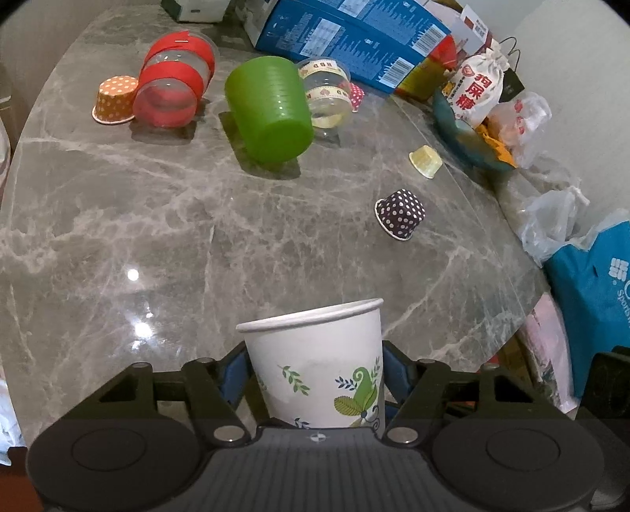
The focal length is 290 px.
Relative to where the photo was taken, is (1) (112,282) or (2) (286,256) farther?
(2) (286,256)

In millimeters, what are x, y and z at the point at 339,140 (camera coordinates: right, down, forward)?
(28, -156, 302)

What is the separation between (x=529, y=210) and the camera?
17.63 inches

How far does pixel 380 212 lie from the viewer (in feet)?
0.875

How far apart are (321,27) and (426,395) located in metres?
0.474

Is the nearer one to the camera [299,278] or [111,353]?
[111,353]

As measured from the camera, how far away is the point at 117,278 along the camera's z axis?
0.138 metres

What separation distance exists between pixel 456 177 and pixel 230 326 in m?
0.445

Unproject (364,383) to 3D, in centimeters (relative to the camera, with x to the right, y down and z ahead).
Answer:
(1.9, 4.1, 11.1)

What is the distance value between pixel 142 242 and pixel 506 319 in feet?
1.322

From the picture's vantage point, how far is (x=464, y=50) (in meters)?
0.525

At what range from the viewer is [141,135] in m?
0.181

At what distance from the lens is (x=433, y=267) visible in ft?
0.925

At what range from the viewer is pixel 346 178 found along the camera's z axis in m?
0.274

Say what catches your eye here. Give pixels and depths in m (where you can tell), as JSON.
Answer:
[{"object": "green cup", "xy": [272, 114], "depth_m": 0.185}, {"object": "clear taped cup", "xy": [327, 99]}, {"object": "grey marble table", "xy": [158, 221], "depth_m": 0.164}, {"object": "red-banded clear cup", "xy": [173, 83]}]

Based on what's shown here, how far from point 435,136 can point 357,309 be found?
52.4 centimetres

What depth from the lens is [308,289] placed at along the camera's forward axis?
0.197 metres

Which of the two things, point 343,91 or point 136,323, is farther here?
point 343,91
